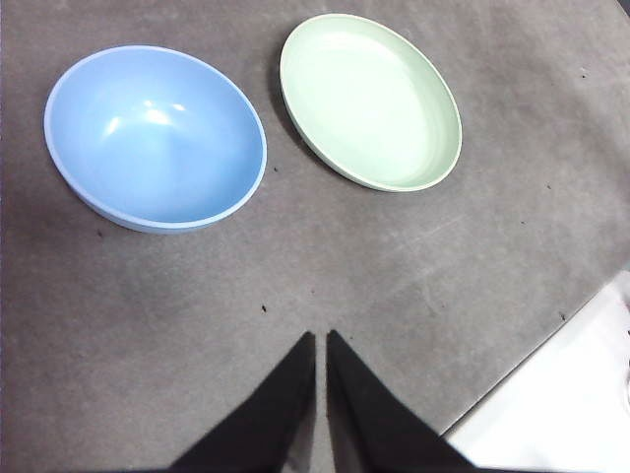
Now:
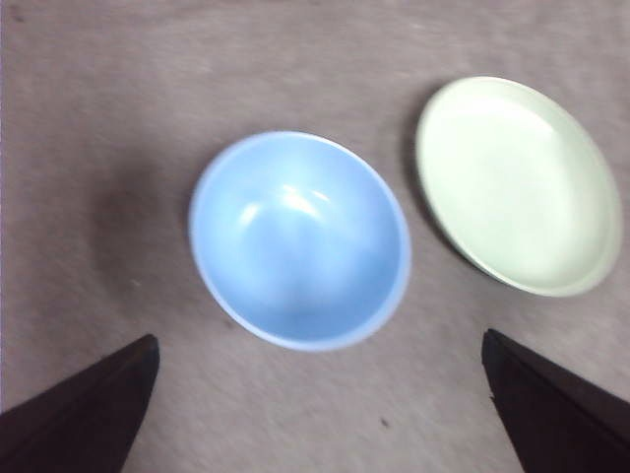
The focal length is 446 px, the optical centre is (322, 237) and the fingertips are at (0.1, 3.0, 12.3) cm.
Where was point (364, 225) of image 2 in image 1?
[227, 134]
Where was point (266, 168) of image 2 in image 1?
[123, 81]
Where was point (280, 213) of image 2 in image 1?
[142, 126]
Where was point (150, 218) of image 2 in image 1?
[10, 140]
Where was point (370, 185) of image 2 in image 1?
[228, 94]
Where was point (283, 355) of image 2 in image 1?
[159, 257]
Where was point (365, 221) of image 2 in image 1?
[228, 130]
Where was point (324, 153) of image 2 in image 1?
[181, 66]
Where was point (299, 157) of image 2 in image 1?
[157, 71]
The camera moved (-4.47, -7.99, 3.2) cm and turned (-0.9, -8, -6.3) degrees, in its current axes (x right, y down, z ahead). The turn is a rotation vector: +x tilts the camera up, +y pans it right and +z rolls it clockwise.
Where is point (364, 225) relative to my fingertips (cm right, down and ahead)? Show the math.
In image 1: (227, 134)
Lens distortion: small
Corrected for the turn = (227, 134) rotated by (0.9, 8, 6.3) degrees = (302, 122)
Parallax in y = 122 - 225 = -103 px
Pixels from centre = 122 - 237 = -115 px
Depth = (focal length · move down - pixels from centre · move ahead) / parallax = (446 · (-7.99) - (-115) · 3.2) / (-103) = (-3563.54 - (-368)) / (-103) = -3195.54 / (-103) = 31.0 cm
Right of the camera = (x - centre x) · depth / focal length = (364 - 322) · 31.0 / 446 = 2.9 cm
Down from the camera = (y - centre y) · depth / focal length = (225 - 237) · 31.0 / 446 = -0.8 cm
From the fingertips = (right, down, depth) - fingertips = (2.9, -0.8, 31.0) - (0.1, 3.0, 12.3) = (2.8, -3.8, 18.7) cm
Between the fingers? no
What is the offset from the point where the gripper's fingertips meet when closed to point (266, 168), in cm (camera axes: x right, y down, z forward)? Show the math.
In image 1: (123, 81)
Lens distortion: small
Corrected for the turn = (123, 81) rotated by (0.9, 8, 6.3) degrees = (210, 64)
Parallax in y = 64 - 168 = -104 px
Pixels from centre = 64 - 237 = -173 px
Depth = (focal length · move down - pixels from centre · move ahead) / parallax = (446 · (-7.99) - (-173) · 3.2) / (-104) = (-3563.54 - (-553.6)) / (-104) = -3009.94 / (-104) = 28.9 cm
Right of the camera = (x - centre x) · depth / focal length = (266 - 322) · 28.9 / 446 = -3.6 cm
Down from the camera = (y - centre y) · depth / focal length = (168 - 237) · 28.9 / 446 = -4.5 cm
From the fingertips = (right, down, depth) - fingertips = (-3.6, -4.5, 28.9) - (0.1, 3.0, 12.3) = (-3.7, -7.5, 16.6) cm
Between the fingers? no
